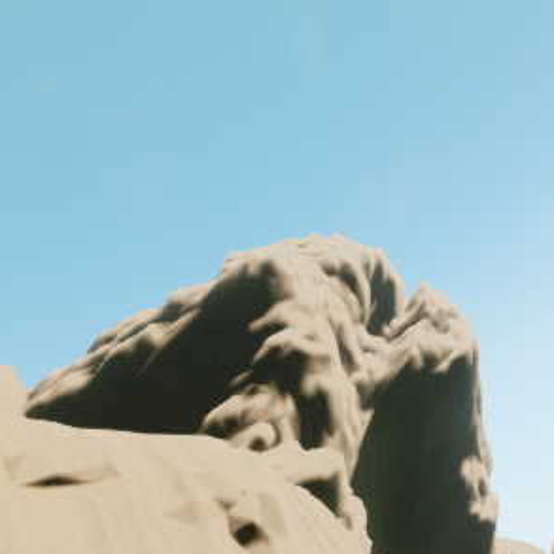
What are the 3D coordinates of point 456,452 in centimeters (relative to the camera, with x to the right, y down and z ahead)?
(1311, 1290, 4138)

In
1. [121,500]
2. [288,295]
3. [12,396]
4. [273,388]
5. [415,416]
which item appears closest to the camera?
[121,500]

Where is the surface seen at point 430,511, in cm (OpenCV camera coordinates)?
(1025, 1575, 3774)

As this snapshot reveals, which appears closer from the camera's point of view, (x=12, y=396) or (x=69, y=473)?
(x=69, y=473)

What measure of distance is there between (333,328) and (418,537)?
49.7 feet

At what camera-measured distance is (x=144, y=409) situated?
30.6 meters

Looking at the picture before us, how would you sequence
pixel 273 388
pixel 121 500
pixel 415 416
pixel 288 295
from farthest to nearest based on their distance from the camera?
1. pixel 415 416
2. pixel 288 295
3. pixel 273 388
4. pixel 121 500

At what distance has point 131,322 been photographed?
121ft

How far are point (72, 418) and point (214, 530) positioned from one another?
20438 millimetres

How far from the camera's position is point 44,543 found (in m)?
10.7

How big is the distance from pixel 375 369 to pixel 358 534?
1344 cm

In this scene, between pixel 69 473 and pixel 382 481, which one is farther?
pixel 382 481

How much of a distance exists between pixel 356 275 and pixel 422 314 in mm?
5872

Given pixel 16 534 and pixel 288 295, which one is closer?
pixel 16 534

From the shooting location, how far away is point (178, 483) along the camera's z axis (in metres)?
13.8

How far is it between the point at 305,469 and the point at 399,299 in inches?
1064

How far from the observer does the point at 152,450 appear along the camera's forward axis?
15.0 m

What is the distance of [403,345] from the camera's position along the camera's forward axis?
39.0 meters

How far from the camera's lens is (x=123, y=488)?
12803 millimetres

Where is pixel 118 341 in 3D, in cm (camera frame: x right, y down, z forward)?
(-850, 382, 3467)

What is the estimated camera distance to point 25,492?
11890 mm

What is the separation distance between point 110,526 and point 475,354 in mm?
34913

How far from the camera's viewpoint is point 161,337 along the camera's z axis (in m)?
32.9
